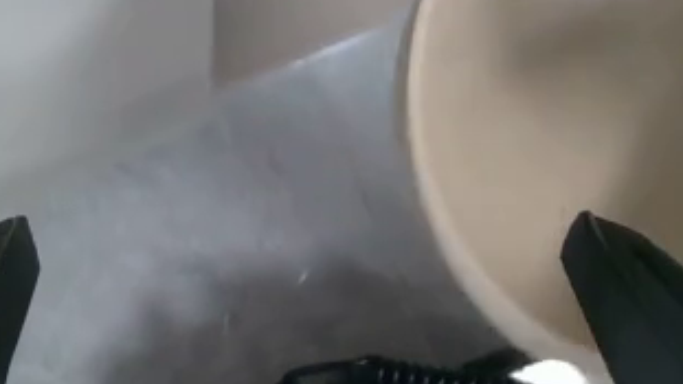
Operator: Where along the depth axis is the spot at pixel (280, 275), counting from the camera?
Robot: 724 mm.
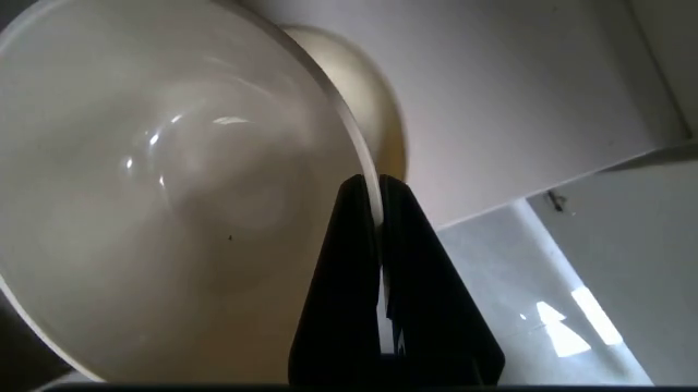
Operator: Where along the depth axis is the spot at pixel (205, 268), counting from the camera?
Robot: 182 mm.
